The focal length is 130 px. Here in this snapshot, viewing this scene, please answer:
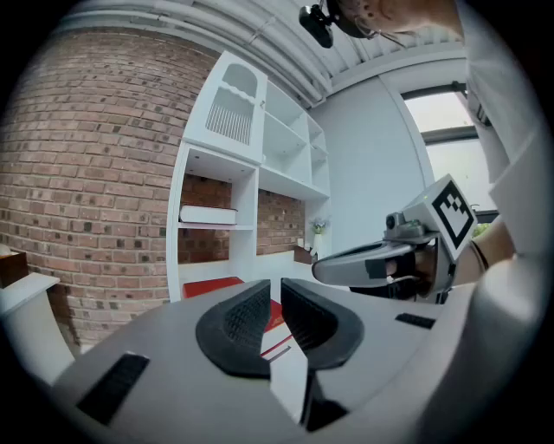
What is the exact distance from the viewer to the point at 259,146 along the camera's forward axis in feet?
1.615

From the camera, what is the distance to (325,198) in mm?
1005

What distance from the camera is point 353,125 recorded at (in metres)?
1.011

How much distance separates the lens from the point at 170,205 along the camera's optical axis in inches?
11.66

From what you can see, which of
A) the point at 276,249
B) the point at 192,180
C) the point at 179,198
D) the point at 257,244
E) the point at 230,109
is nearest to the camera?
the point at 179,198

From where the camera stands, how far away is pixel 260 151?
495 millimetres

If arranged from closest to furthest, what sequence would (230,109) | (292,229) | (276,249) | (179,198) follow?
(179,198) < (230,109) < (276,249) < (292,229)

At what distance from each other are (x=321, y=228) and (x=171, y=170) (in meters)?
0.995

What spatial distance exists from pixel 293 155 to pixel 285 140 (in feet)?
0.427

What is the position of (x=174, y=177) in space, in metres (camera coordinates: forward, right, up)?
(0.302, -0.284, 0.118)

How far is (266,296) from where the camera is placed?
94 millimetres

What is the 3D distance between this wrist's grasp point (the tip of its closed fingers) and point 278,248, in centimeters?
87.5

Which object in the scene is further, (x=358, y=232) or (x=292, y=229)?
(x=292, y=229)

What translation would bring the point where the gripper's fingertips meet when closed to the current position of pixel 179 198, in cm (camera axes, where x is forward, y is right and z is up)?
(20.1, -27.5, 11.2)

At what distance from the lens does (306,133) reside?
0.814m

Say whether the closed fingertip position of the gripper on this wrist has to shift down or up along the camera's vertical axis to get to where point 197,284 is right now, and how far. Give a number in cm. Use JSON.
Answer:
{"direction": "down", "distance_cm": 13.1}

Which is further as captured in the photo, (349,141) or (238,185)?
(349,141)

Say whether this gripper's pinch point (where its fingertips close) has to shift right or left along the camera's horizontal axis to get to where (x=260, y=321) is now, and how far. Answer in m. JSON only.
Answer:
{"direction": "left", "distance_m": 0.020}

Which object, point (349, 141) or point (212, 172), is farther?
point (349, 141)

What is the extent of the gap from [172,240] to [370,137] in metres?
1.495

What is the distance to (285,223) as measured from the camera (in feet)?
3.402

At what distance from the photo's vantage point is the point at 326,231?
984mm

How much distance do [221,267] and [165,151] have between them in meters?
0.646

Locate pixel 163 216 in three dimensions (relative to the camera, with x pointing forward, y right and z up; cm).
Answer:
(49.0, -51.8, 1.4)

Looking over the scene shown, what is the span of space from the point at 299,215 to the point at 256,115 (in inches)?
33.72

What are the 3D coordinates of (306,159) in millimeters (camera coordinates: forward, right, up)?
(803, 204, 398)

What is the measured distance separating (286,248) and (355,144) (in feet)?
3.639
